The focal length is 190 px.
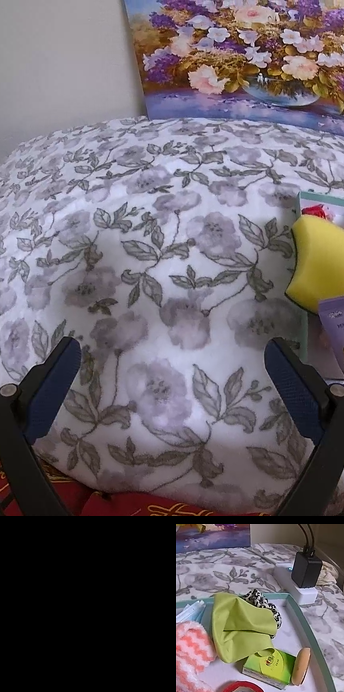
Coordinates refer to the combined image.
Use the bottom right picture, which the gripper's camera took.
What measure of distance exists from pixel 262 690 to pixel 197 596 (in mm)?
234

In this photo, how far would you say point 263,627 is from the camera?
0.777 ft

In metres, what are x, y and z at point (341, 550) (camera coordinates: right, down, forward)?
(0.357, -0.267, 0.732)

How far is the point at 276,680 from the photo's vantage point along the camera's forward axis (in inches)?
9.06

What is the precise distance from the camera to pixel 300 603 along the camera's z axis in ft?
1.29

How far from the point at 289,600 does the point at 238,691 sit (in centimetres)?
19.8

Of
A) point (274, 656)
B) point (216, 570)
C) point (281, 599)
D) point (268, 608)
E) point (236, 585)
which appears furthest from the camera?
point (216, 570)

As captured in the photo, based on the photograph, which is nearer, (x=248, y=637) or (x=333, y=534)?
(x=248, y=637)

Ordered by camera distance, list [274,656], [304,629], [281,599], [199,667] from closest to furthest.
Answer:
[199,667] < [274,656] < [304,629] < [281,599]

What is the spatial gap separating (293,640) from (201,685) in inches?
7.14

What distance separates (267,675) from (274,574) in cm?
28.2

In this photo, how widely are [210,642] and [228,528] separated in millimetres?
408

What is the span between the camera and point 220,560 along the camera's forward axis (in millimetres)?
492

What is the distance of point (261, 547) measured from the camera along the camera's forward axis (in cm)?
58.6

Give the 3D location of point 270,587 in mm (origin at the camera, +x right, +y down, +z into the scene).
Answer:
(24, -45, 419)

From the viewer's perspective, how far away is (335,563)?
57.6 cm

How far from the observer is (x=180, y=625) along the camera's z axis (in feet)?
0.66

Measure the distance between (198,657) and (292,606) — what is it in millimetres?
203

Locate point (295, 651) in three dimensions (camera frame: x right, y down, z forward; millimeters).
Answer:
(60, 66, 296)

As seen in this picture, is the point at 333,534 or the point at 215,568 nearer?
the point at 215,568

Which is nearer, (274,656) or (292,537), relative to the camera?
(274,656)

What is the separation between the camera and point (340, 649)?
0.32 m

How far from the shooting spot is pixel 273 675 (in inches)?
9.10
